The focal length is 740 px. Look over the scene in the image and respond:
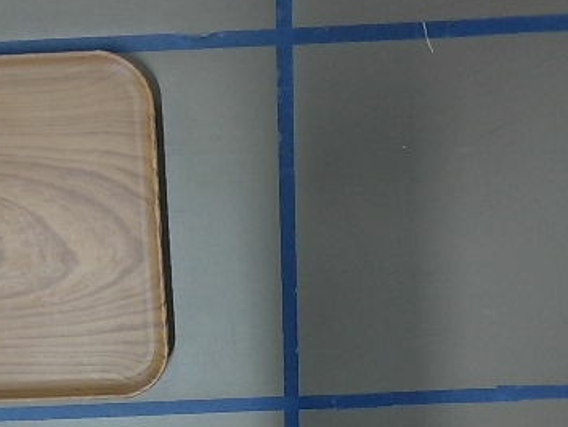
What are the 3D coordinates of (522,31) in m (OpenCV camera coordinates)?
(0.143, -0.110, 0.471)

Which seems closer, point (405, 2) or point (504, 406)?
point (405, 2)

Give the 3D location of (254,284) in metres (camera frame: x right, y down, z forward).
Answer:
(-0.019, 0.047, 0.484)

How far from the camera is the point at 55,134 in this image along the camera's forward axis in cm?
45.6

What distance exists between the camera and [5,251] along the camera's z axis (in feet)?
1.528

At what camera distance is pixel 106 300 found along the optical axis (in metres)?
0.476

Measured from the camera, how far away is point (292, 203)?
0.477 m

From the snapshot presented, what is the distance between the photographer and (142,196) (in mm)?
467

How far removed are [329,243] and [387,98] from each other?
0.318ft

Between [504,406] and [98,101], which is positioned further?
[504,406]

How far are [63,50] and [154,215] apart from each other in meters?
0.115

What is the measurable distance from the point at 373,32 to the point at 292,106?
65 mm

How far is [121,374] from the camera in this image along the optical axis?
1.594 ft

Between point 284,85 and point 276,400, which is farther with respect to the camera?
point 276,400

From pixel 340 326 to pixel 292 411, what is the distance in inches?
2.68

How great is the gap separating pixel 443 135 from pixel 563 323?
15.1 cm

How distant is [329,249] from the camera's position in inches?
19.07

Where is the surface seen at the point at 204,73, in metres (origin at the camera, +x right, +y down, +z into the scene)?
(-0.049, -0.086, 0.459)

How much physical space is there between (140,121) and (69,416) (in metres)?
0.206

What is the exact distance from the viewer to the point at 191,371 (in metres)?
0.491

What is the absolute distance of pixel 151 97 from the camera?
1.491ft
